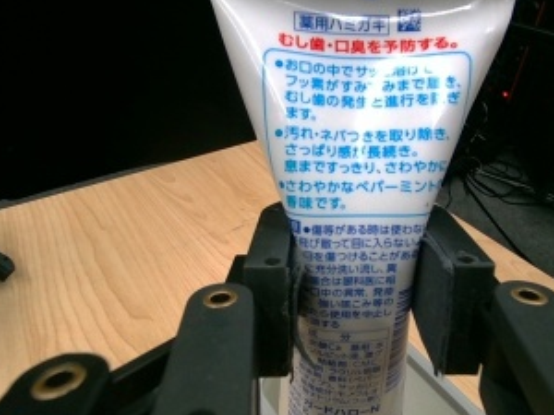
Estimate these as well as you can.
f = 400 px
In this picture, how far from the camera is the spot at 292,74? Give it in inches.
2.8in.

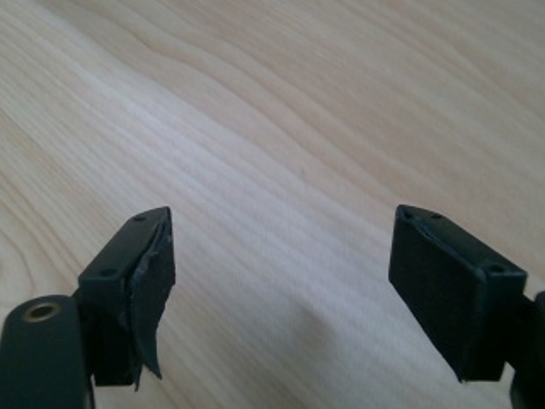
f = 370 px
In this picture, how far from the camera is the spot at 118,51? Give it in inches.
6.7in.

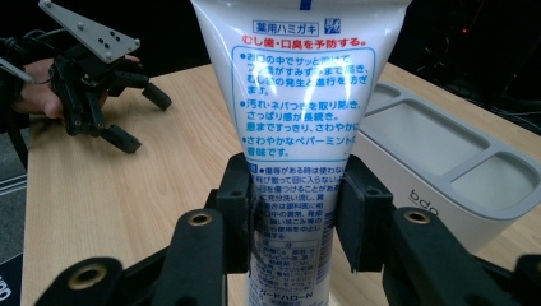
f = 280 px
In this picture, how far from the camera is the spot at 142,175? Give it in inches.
12.5in.

